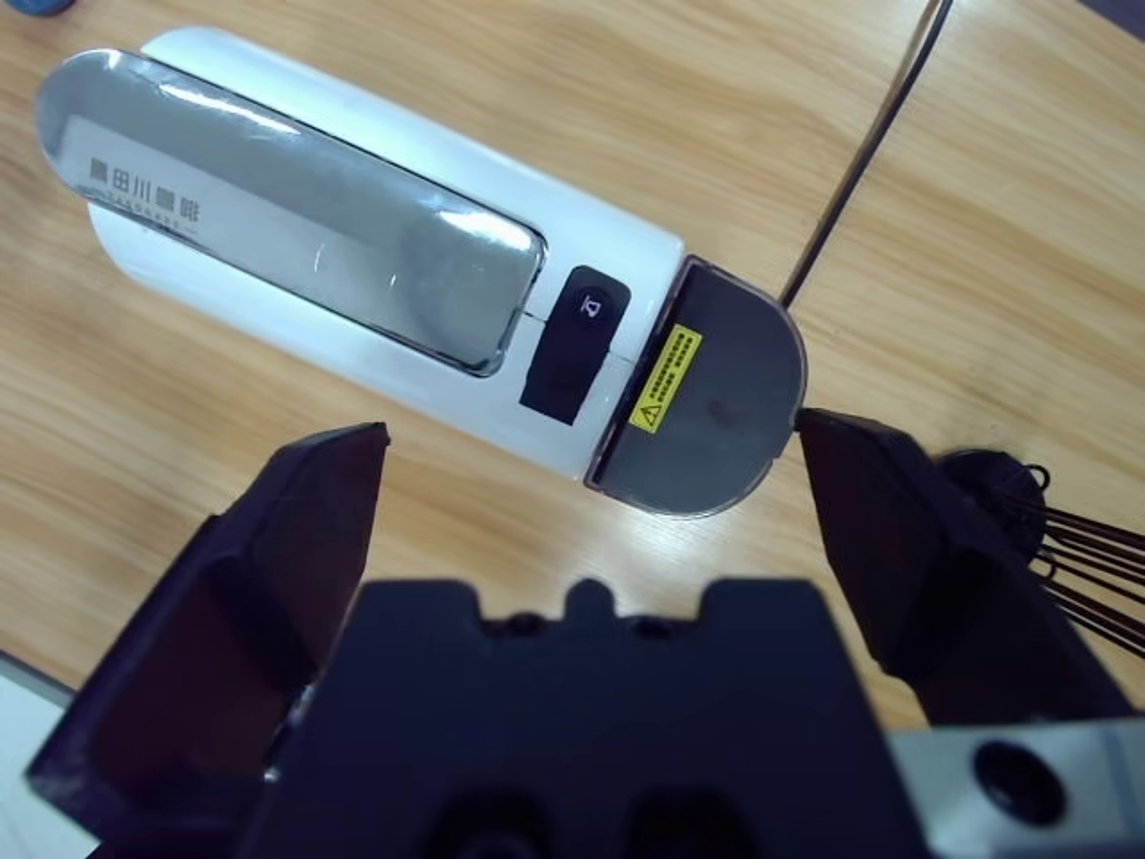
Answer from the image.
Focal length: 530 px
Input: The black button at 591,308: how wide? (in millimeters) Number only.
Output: 21
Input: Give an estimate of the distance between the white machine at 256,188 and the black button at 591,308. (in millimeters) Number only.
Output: 112
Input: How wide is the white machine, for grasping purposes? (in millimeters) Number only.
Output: 93
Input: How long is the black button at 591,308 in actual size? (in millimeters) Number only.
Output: 47
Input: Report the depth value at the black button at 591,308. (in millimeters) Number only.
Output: 167
